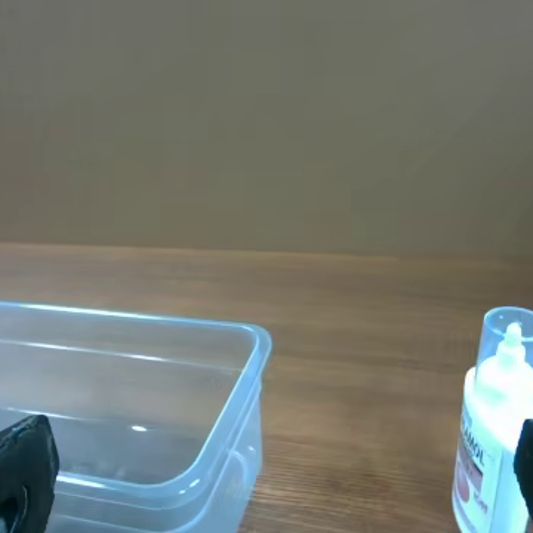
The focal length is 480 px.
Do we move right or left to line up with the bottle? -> Right
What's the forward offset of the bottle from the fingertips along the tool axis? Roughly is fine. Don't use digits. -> Eleven centimetres
